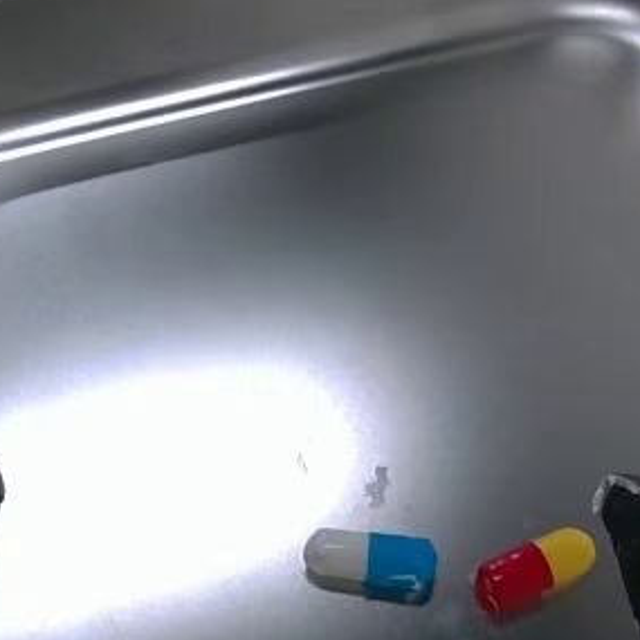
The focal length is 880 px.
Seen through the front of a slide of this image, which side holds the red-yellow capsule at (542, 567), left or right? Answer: right
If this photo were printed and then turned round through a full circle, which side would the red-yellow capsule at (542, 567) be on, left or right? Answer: right
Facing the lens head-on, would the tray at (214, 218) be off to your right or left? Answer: right
